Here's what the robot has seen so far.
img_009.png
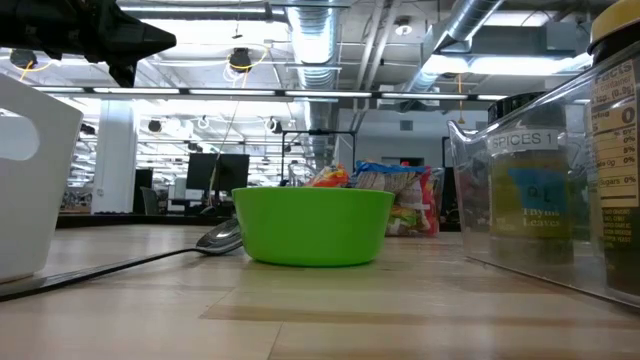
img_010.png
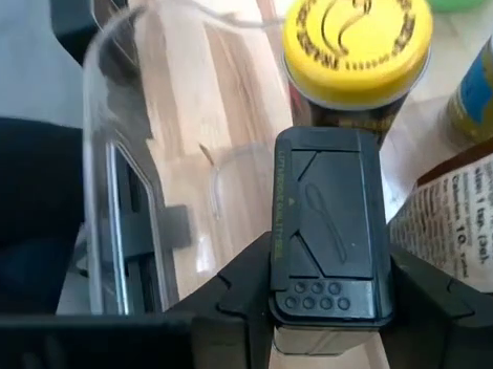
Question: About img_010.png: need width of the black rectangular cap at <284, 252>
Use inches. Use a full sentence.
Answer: For the black rectangular cap at <284, 252>, the width is 1.1 inches.

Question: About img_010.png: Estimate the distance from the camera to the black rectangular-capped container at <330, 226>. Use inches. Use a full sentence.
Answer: The distance from the camera to the black rectangular-capped container at <330, 226> comes out to 3.3 inches.

